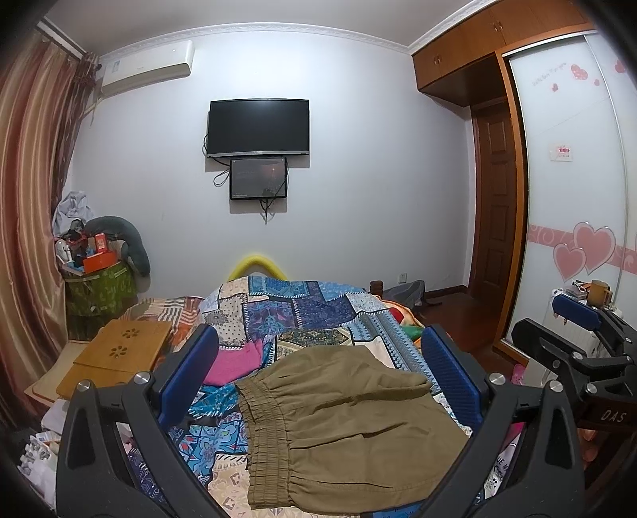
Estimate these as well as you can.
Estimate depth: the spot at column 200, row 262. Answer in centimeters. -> 167.2
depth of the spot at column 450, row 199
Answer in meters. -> 2.138
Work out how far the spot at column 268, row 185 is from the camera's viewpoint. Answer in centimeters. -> 161.8
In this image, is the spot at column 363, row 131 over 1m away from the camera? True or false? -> true
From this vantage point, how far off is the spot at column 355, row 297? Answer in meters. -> 0.933
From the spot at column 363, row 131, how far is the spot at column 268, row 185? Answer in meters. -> 0.894
